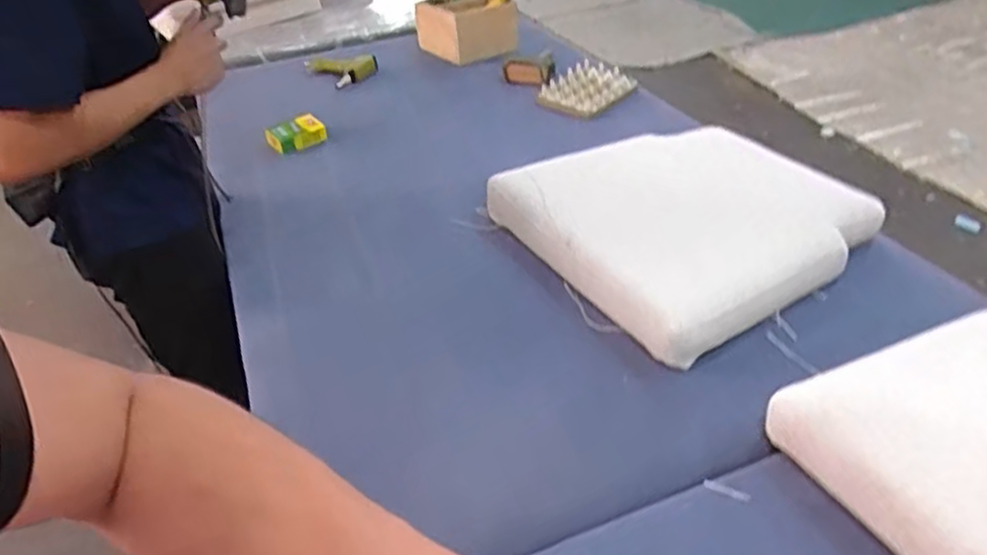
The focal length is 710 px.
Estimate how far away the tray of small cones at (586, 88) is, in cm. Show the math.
Endpoints: (536, 100), (637, 83)
Physical size ≈ 24.4 cm
Size in the image = √((637 - 536)² + (100 - 83)²) = 102 px
Depth = focal length · physical size / size in the image = 710 · 24.4 / 102 = 169.8 cm
